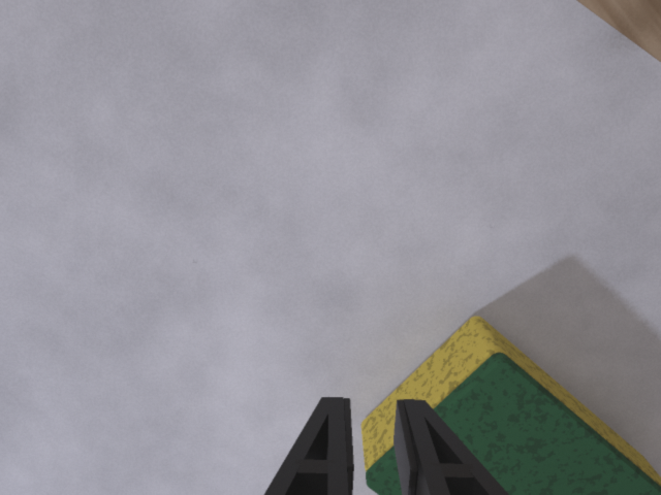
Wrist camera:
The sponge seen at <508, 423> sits 18 cm from the camera.
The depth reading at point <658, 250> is 20 cm.
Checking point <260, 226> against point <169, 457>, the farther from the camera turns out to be point <169, 457>.
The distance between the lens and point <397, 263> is 20 cm.
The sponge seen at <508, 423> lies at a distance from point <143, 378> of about 14 cm.
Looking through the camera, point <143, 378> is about 21 cm away.
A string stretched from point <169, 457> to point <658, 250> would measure 21 cm.
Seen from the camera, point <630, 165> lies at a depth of 19 cm.
